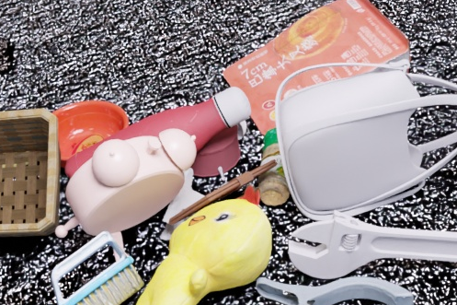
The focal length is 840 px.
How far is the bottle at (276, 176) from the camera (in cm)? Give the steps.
Opposite edges: (264, 134), (280, 206)
Physical size parallel to the image plane ≈ 9.0 cm
Apparent size = √((280 - 264)² + (206 - 134)²) = 74 px
Distance from the camera = focal length · physical size / apparent size = 840 · 9.0 / 74 = 102.2 cm
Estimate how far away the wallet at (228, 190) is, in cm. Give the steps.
Opposite edges: (167, 225), (275, 159)
Physical size parallel to the image plane ≈ 14.7 cm
Apparent size = √((275 - 167)² + (225 - 159)²) = 127 px
Distance from the camera = focal length · physical size / apparent size = 840 · 14.7 / 127 = 97.2 cm
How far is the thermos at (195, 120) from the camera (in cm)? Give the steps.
Opposite edges: (67, 176), (251, 112)
Physical size parallel to the image plane ≈ 23.9 cm
Apparent size = √((251 - 67)² + (176 - 112)²) = 195 px
Distance from the camera = focal length · physical size / apparent size = 840 · 23.9 / 195 = 103.0 cm
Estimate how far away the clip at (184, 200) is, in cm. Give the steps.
Opposite edges: (193, 171), (160, 239)
Physical size parallel to the image plane ≈ 9.1 cm
Apparent size = √((193 - 160)² + (239 - 171)²) = 76 px
Distance from the camera = focal length · physical size / apparent size = 840 · 9.1 / 76 = 100.6 cm
